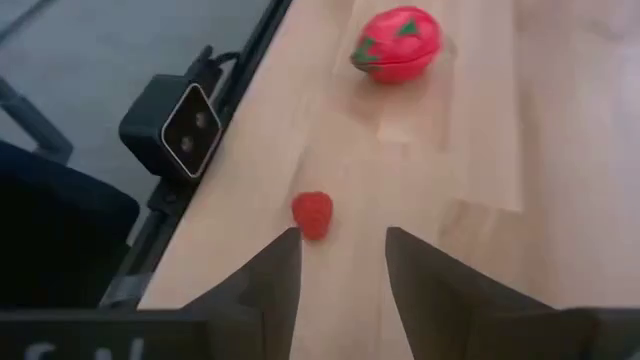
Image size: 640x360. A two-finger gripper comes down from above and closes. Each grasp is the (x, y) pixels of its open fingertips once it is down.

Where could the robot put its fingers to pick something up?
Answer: [[274, 222], [350, 213]]

